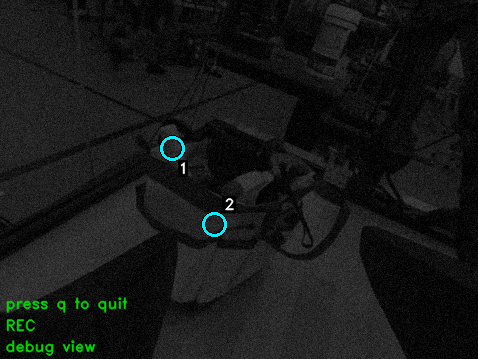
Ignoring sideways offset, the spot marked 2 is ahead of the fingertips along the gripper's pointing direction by 155 millimetres.
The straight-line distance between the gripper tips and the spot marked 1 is 226 millimetres.
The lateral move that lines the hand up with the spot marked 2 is 30 millimetres left.
